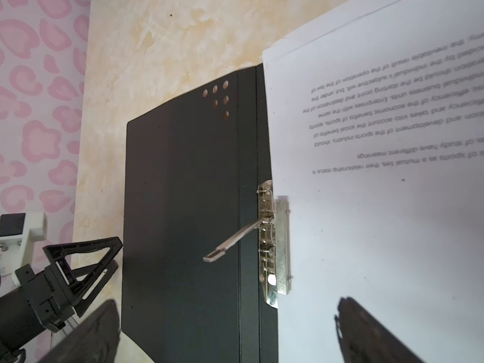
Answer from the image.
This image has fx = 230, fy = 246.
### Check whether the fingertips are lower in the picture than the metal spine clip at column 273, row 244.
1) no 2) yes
2

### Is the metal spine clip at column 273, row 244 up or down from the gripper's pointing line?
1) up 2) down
2

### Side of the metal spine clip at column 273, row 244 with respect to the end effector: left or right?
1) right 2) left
1

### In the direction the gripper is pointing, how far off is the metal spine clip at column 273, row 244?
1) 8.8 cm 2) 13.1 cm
1

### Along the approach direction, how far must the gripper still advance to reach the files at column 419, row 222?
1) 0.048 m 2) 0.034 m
1

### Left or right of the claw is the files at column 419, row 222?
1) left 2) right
2

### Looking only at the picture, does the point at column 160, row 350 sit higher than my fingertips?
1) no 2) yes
1

